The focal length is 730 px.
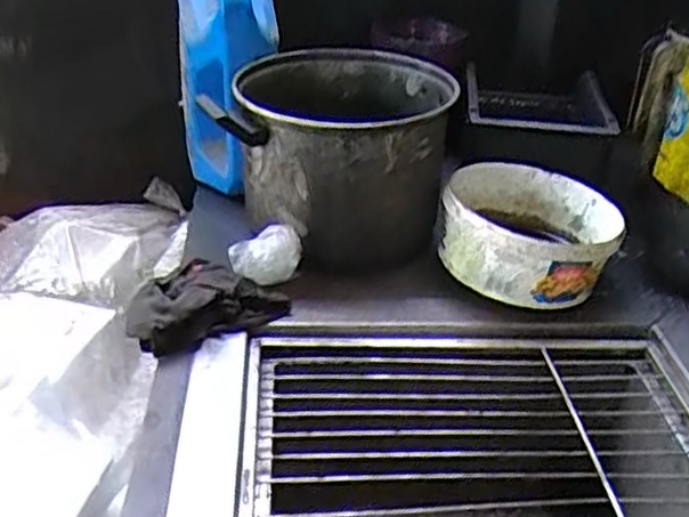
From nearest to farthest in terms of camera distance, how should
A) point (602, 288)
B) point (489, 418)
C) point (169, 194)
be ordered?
point (489, 418) < point (602, 288) < point (169, 194)

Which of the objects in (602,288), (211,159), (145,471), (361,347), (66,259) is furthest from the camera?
(66,259)

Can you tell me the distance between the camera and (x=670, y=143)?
31.72 inches

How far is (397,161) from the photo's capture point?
0.78 metres

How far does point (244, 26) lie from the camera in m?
0.93

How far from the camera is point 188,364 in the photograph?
2.294 feet

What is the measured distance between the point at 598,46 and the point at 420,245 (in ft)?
1.53

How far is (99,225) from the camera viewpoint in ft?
3.96

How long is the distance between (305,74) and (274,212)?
20.7 cm

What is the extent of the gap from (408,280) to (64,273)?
23.69 inches

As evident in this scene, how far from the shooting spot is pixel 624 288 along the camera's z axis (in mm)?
855

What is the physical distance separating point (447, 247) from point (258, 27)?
384mm

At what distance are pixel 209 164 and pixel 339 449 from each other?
0.54 metres

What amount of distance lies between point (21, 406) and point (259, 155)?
392 millimetres

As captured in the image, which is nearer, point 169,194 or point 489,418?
point 489,418

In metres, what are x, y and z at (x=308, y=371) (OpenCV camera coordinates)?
(-0.036, 0.114, 0.743)

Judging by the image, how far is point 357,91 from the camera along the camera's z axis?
3.100 feet

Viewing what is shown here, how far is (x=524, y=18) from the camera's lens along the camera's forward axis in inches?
50.89

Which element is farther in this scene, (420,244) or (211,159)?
(211,159)

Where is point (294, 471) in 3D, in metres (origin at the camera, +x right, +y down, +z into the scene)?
(-0.042, 0.183, 0.627)

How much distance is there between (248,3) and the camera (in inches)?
35.10

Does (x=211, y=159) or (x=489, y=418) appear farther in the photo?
(x=211, y=159)

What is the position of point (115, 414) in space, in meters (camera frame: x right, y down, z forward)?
(-0.288, 0.197, 0.925)
